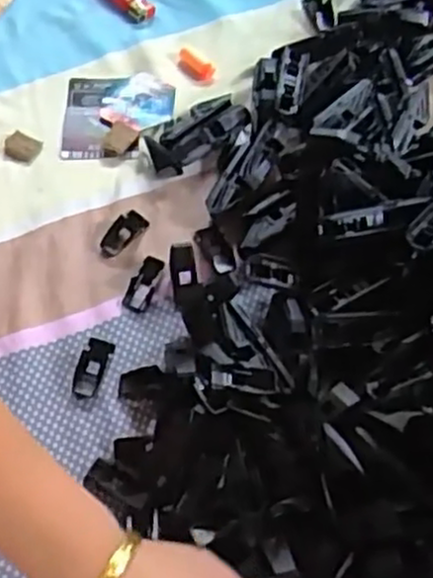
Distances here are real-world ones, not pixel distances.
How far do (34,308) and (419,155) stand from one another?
1.005 feet

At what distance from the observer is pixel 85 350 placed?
1.644 feet

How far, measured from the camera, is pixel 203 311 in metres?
0.515

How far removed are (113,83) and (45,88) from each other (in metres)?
0.057

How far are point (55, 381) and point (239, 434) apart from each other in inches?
4.92

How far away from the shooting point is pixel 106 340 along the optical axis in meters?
0.509

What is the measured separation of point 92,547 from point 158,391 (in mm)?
144

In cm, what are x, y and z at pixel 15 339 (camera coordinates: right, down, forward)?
(-13.6, 3.4, 49.2)

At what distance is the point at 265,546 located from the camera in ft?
1.492

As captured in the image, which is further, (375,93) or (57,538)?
(375,93)

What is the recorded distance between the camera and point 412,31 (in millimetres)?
638

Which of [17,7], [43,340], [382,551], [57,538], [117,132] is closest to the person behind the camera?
[57,538]

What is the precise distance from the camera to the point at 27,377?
486 mm

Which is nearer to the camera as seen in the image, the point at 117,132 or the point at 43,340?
the point at 43,340

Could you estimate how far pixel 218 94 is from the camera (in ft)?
1.992

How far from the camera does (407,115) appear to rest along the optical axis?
0.572 m

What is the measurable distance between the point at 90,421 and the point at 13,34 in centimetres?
36.2

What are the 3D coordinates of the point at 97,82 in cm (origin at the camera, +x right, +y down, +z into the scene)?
(-10.0, -17.4, 61.0)

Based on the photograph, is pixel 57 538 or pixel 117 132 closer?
pixel 57 538

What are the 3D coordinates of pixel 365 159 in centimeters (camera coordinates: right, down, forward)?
(10.3, -9.1, 53.2)

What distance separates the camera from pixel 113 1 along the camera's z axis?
0.651m

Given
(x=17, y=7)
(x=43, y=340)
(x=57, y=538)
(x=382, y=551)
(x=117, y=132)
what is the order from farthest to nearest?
(x=17, y=7), (x=117, y=132), (x=43, y=340), (x=382, y=551), (x=57, y=538)
